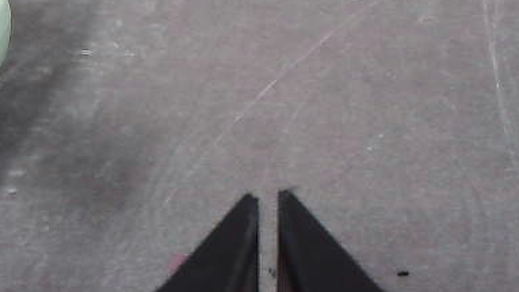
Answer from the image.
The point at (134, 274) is 0.00 meters above the work surface.
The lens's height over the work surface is 0.21 meters.
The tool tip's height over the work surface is 0.11 meters.
